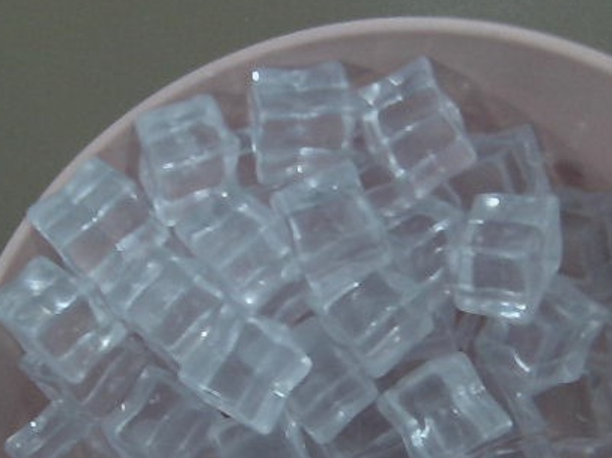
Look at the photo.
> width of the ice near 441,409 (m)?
Approximately 0.025 metres.
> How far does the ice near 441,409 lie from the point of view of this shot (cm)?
Approximately 18.1 centimetres.
